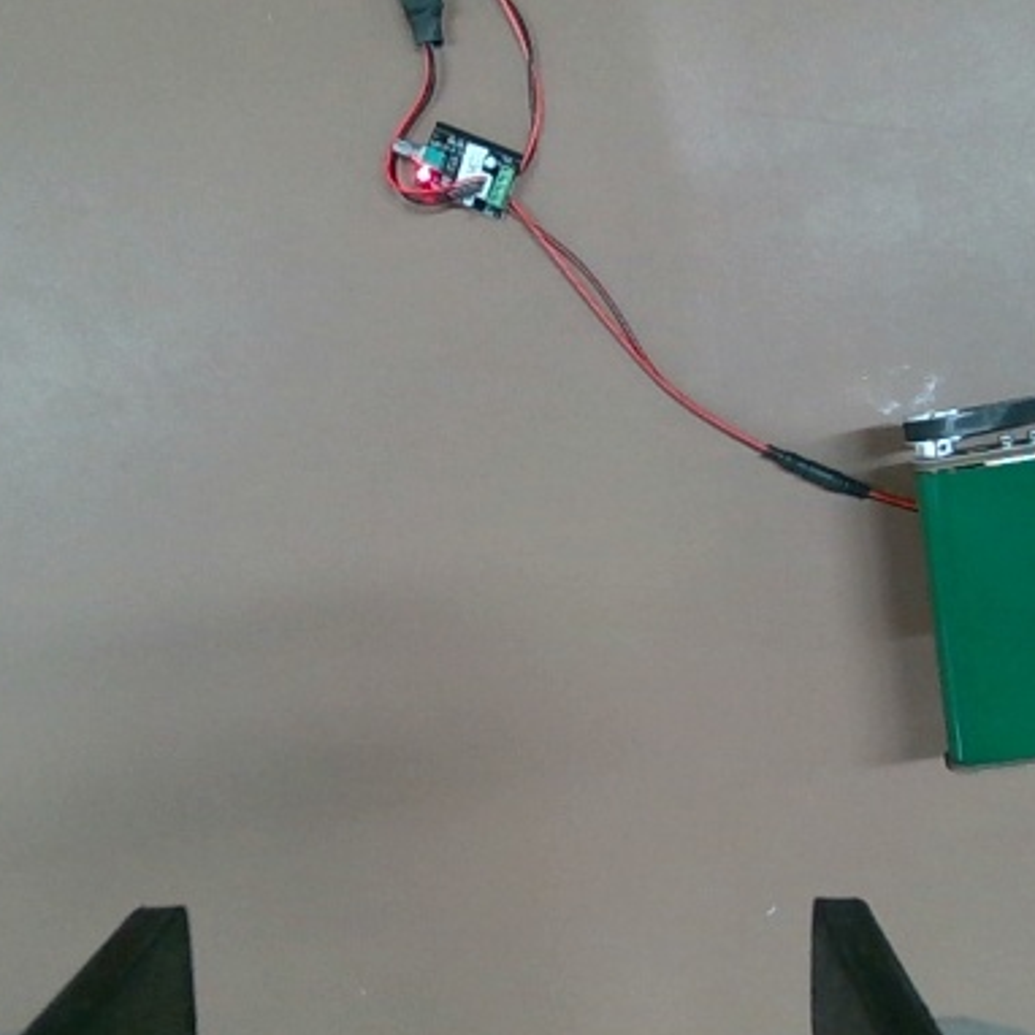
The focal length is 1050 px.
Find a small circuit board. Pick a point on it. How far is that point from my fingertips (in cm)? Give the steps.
Where the fingertips would meet: pixel (509, 926), depth ≈ 16.4 cm
Small circuit board: pixel (461, 158), depth ≈ 54.3 cm
Forward = object depth - fingertip depth = 54.3 - 16.4 = 37.9 cm
Right of the fingertips ≈ -4.8 cm
Down from the fingertips ≈ -25.4 cm
Distance = √(forward² + right² + down²) = √(37.9² + (-4.8)² + (-25.4)²) = 45.9 cm
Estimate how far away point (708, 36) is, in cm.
53.8
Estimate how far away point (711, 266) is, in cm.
55.6
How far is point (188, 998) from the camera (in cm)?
15.1
